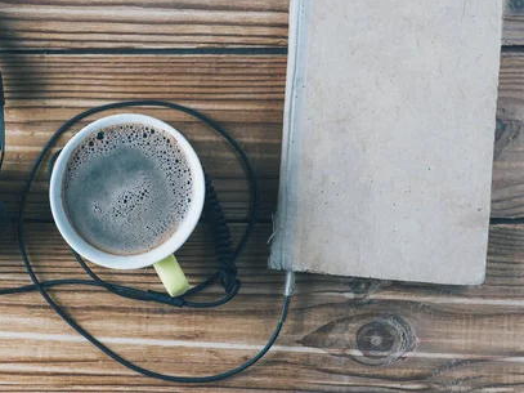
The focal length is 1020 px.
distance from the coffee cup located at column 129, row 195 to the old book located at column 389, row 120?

Around 169 mm

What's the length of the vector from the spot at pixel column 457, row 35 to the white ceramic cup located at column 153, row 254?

Around 234 mm

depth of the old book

Around 638 mm

